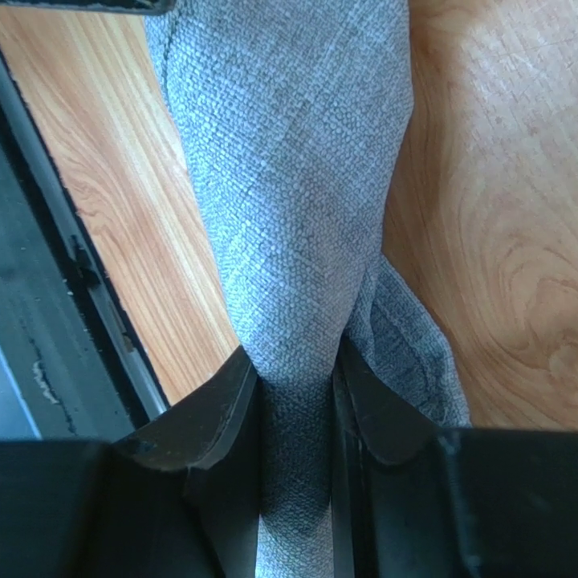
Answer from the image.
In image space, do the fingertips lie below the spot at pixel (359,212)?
Yes.
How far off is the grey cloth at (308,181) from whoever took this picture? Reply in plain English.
Estimated at 0.101 m.
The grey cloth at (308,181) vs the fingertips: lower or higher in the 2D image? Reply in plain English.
The grey cloth at (308,181) is higher in the 2D image.
